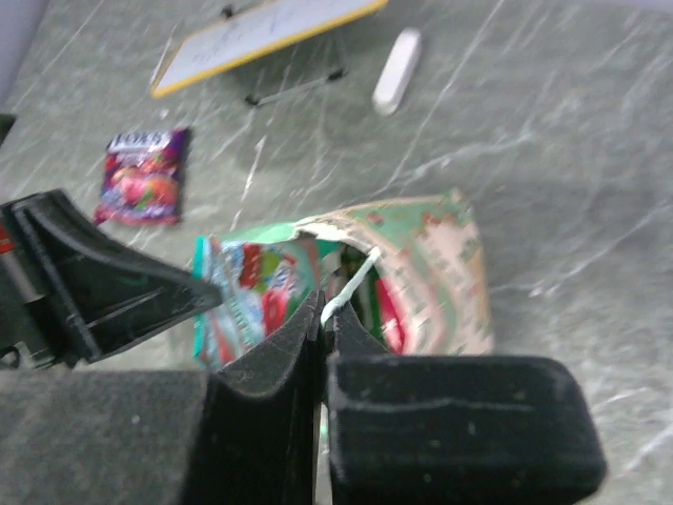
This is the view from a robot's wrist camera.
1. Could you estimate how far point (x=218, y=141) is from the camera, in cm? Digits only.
61.4
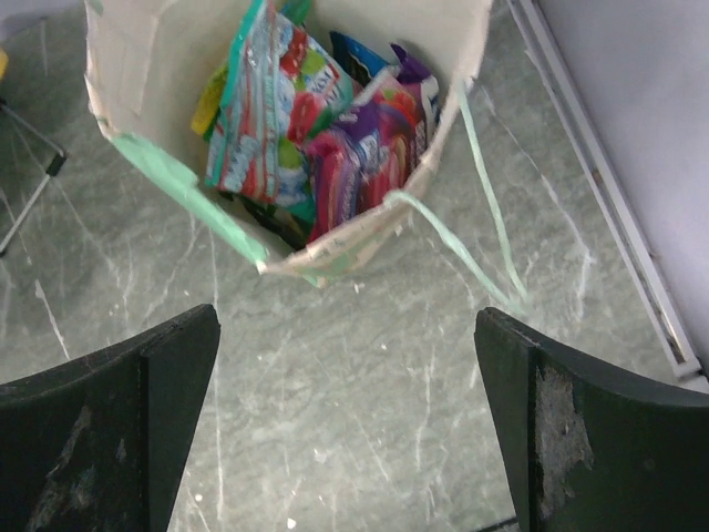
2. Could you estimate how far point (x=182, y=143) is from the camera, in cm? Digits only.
29.4
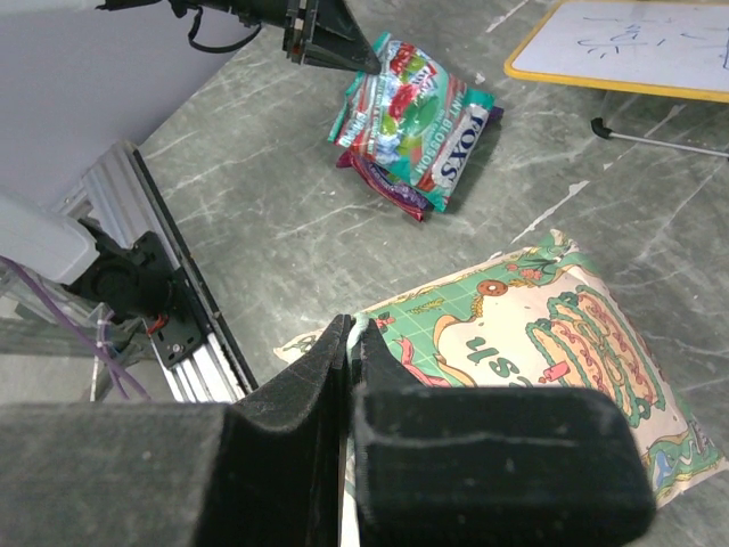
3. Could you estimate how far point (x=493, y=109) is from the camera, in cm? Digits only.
50.1
